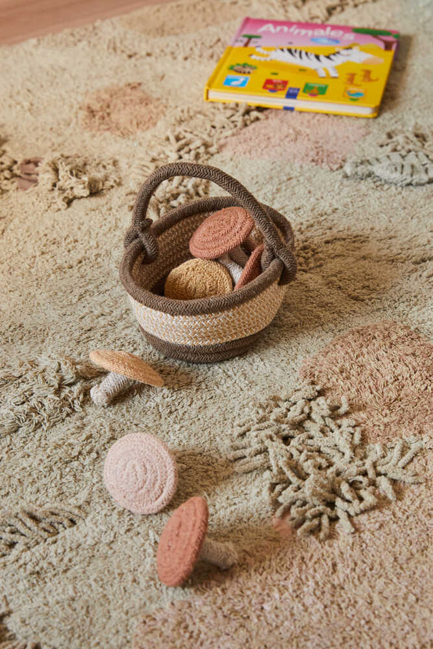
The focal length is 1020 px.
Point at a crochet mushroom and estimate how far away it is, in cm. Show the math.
Location: (189, 544)
Opposite edges: (171, 585), (206, 502)
Span in the image = √((206 - 171)² + (585 - 502)²) = 90 px
Physical span ≈ 8.3 cm
Distance = focal length × physical span / span in the image = 1020 × 8.3 / 90 = 94.1 cm
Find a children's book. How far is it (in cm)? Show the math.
Location: (306, 68)
Opposite edges: (214, 70), (389, 66)
Span in the image = √((389 - 214)² + (70 - 66)²) = 175 px
Physical span ≈ 27.1 cm
Distance = focal length × physical span / span in the image = 1020 × 27.1 / 175 = 158.0 cm
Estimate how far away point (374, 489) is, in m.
1.023
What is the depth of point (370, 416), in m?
1.089
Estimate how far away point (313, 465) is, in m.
1.037
